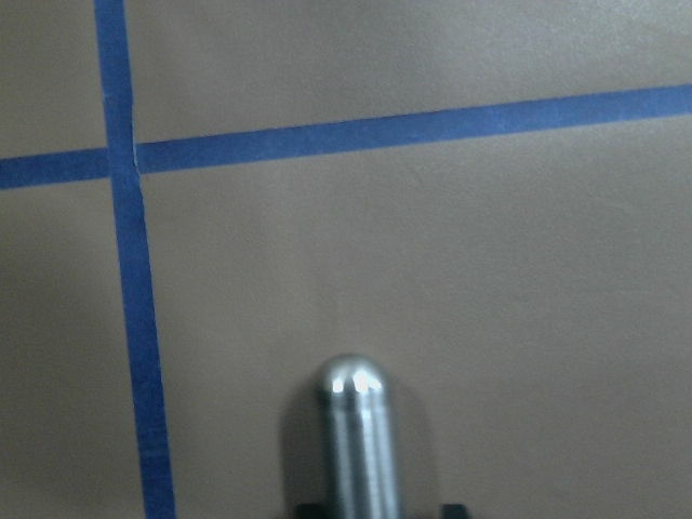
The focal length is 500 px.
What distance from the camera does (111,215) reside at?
0.526ft

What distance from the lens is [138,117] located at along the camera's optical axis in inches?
6.34

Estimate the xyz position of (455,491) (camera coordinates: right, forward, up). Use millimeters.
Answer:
(34, 158, -72)

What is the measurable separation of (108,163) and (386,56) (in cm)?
9.5

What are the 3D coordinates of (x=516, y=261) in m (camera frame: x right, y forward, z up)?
(0.054, 0.160, 0.000)

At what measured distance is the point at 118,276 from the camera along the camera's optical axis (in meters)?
0.160

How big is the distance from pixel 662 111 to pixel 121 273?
0.180 meters

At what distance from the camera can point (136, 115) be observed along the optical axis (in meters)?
0.161

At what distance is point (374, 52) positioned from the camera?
16.1 centimetres

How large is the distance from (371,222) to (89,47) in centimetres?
10.7

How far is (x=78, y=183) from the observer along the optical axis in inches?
6.32

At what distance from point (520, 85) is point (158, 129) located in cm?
11.7

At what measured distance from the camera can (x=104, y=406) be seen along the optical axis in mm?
159

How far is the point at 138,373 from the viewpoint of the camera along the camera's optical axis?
0.159 meters

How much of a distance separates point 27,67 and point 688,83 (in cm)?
21.3

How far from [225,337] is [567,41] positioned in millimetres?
145

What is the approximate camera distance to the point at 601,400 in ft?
0.520

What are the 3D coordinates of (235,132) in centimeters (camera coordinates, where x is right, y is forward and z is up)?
(-3.6, 16.1, 4.2)
